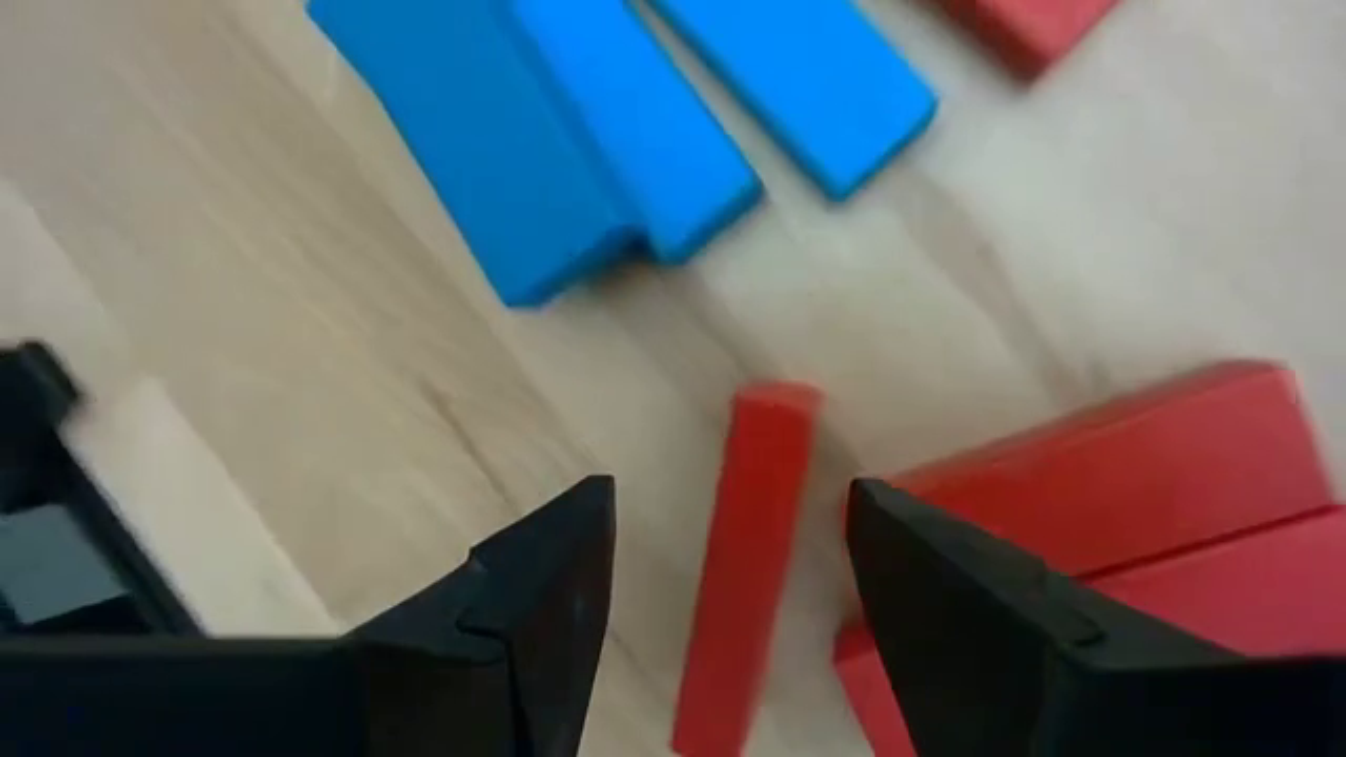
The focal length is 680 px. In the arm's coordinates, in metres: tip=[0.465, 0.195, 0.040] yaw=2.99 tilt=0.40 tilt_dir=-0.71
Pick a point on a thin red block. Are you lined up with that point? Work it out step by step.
Thin red block: pixel (747, 558)
Going straight down, the gripper lands at: (766, 467)
Gap right in the picture ≈ -0.003 m
Gap up in the picture ≈ -0.018 m
Picture right, in the arm's axes = (cos(yaw), sin(yaw)) = (cos(2.99), sin(2.99)) = (-0.989, 0.151)
Picture up, in the arm's axes = (-sin(yaw), cos(yaw)) = (-0.151, -0.989)
Move = gap right × picture right + gap up × picture up = -0.003 × (-0.989, 0.151) + (-0.018) × (-0.151, -0.989) = (0.006, 0.017) m
Target = tip + move = (0.465, 0.195) + (0.006, 0.017) = (0.471, 0.212) m
Distance to move = √(0.006² + 0.017²) = 0.018 m
Lined up (within 0.02 m)? 0.018 < 0.02, so yes
